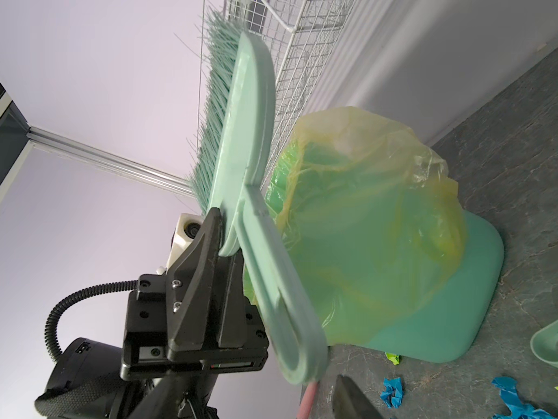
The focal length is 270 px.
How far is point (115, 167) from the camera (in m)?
0.851
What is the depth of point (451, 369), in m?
0.338
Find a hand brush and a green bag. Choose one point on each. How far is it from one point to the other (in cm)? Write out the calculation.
Hand brush: at (236, 131), depth: about 14.2 cm
Green bag: at (366, 210), depth: about 23.9 cm
Difference across the image: about 11.1 cm
Depth difference = 23.9 - 14.2 = 9.7 cm
Total distance = sqrt(difference across the image^2 + depth difference^2) = sqrt(11.1^2 + 9.7^2) = 14.7 cm
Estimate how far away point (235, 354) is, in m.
0.181
